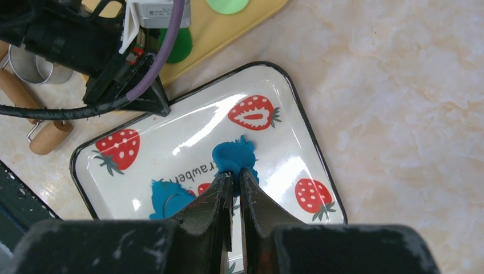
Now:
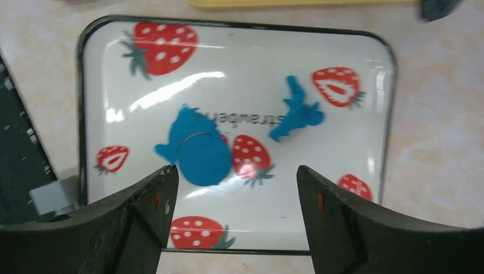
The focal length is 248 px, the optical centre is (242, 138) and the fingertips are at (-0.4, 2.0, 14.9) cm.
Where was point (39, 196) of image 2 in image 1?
out of view
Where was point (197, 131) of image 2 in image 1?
[169, 195]
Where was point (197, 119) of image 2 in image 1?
[165, 186]
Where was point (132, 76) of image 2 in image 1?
[113, 176]
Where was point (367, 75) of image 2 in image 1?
[271, 92]
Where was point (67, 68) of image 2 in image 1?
[75, 190]
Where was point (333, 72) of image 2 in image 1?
[243, 105]
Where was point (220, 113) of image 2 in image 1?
[178, 175]
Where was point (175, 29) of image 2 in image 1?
[119, 133]
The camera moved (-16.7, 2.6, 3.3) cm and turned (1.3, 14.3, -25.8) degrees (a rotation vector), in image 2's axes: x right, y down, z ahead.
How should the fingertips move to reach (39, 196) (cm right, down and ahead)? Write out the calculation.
Same point in image 1: out of view, so can't triangulate
Depth by eye ≈ 26.3 cm
Right of the camera ≈ -21.9 cm
Down from the camera ≈ 6.2 cm
From the fingertips = (right, down, depth) - fingertips = (-21.9, 6.2, 26.3) - (-0.4, 2.0, 14.9) = (-21.5, 4.2, 11.4) cm
Between the fingers? no
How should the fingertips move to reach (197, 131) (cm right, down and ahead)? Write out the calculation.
Same point in image 1: (169, 195)
Lens distortion: small
Without the rotation = (169, 195) rotated by (-1.3, -14.3, 25.8) degrees = (74, 151)
Shift in x = 74 - 197 = -123 px
Pixels from centre = 74 - 242 = -168 px
Depth = (focal length * move right - pixels from centre * move ahead) / shift = (248 * (-16.7) - (-168) * 3.3) / (-123) = (-4141.6 - (-554.4)) / (-123) = -3587.2 / (-123) = 29.2 cm
Right of the camera = (x - centre x) * depth / focal length = (197 - 242) * 29.2 / 248 = -5.3 cm
Down from the camera = (y - centre y) * depth / focal length = (131 - 138) * 29.2 / 248 = -0.8 cm
From the fingertips = (right, down, depth) - fingertips = (-5.3, -0.8, 29.2) - (-0.4, 2.0, 14.9) = (-4.9, -2.8, 14.3) cm
Between the fingers? no
